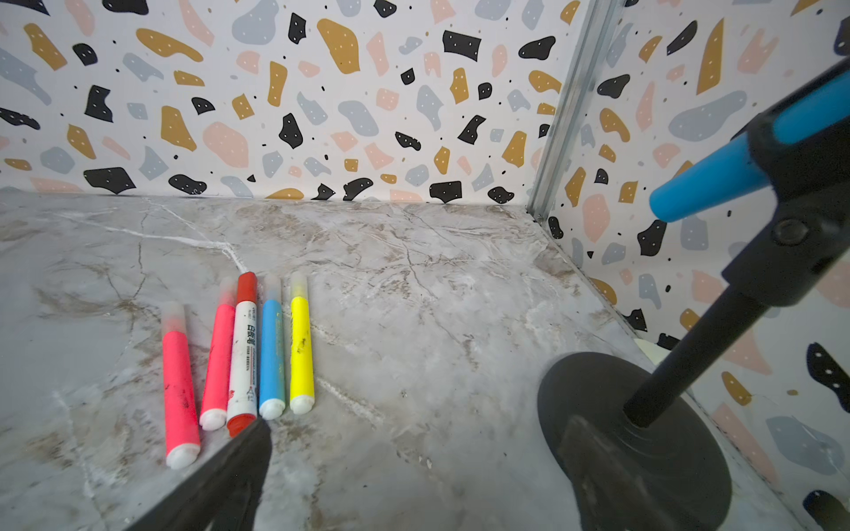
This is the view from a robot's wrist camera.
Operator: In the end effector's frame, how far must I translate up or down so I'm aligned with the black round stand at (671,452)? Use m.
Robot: You'd move 0.094 metres down.
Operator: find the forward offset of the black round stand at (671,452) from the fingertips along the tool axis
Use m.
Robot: Around 0.057 metres to go.
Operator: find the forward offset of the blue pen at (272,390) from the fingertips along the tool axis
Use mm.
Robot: Close to 79 millimetres.
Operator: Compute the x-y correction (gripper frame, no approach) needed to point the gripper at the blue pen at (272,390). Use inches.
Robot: To center the blue pen at (272,390) on the tool axis, the gripper moves 3.9 inches to the left and 2.8 inches down.
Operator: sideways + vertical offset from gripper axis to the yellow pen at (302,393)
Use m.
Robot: You'd move 0.079 metres to the left and 0.073 metres down.
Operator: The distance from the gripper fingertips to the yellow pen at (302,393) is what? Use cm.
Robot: Around 13.2 centimetres, I'd say.
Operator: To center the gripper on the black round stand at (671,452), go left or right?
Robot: Going by the photo, right.
